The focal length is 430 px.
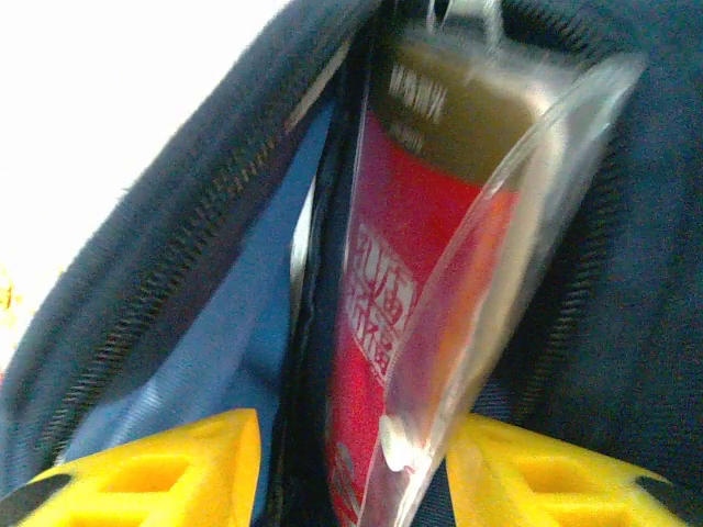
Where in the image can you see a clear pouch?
[439,220]

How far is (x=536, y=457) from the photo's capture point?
70 mm

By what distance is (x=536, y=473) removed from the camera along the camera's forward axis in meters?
0.071

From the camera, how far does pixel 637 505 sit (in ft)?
0.187

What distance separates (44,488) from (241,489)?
0.106ft

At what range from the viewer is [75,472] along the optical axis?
64 millimetres

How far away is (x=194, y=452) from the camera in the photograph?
71 mm

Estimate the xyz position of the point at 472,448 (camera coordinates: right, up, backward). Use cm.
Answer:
(2.1, -3.2, -7.5)

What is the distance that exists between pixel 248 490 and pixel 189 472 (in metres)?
0.026

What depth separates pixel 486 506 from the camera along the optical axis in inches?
2.66

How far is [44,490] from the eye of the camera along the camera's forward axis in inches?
2.37

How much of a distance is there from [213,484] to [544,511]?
48 mm

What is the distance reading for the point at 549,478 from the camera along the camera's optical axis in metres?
0.071

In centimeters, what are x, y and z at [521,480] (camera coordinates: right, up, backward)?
(2.5, -3.1, -6.3)
